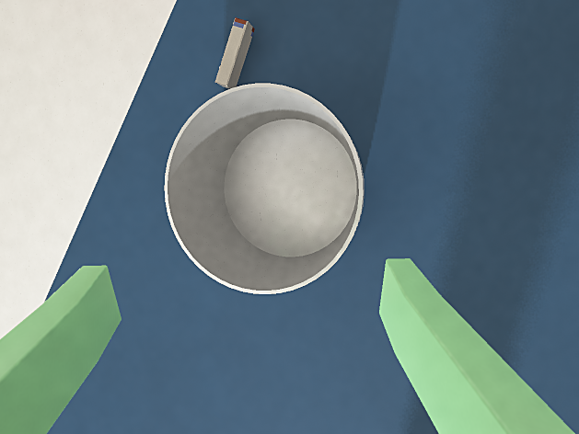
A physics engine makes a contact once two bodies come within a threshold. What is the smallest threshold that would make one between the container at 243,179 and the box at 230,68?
around 3 cm

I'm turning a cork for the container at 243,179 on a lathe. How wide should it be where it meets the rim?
around 13 cm

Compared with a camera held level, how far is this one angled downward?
around 74°

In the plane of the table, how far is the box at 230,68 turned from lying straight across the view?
around 69°

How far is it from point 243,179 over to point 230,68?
around 9 cm

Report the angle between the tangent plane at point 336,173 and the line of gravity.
around 90°

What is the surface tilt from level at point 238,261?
around 84°

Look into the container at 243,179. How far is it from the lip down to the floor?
around 7 cm

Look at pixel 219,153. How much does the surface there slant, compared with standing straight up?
around 9°

